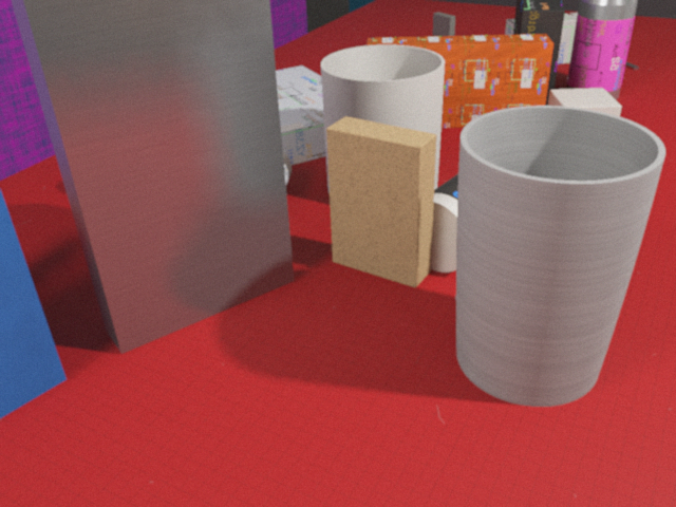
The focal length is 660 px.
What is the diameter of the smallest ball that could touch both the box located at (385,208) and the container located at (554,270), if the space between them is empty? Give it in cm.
5.4 centimetres
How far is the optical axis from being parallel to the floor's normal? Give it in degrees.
57°
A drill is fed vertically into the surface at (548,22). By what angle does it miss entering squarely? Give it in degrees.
90°
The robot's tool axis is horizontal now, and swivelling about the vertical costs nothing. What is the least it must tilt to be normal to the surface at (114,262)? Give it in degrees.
0°
